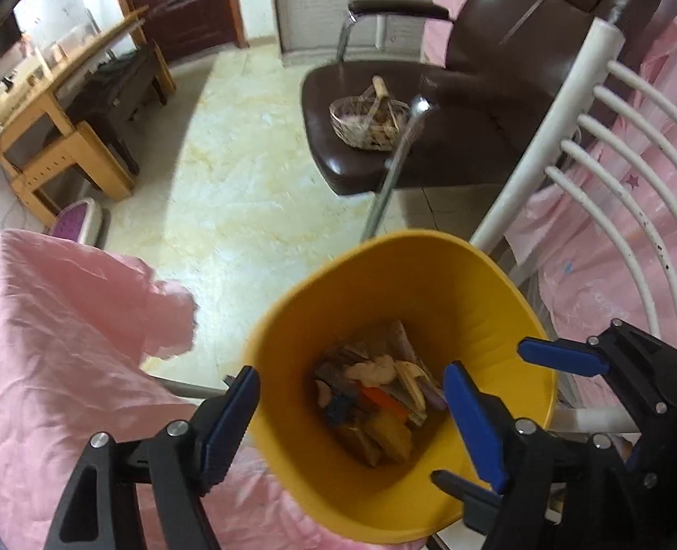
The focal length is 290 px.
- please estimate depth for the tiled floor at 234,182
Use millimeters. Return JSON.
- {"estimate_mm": 1100}
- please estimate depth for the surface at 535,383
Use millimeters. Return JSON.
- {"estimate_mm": 196}
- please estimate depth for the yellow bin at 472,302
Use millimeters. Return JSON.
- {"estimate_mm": 257}
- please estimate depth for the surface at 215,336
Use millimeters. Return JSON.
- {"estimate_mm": 848}
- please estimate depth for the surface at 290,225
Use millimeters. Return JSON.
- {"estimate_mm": 1005}
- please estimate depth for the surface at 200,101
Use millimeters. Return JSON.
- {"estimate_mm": 1399}
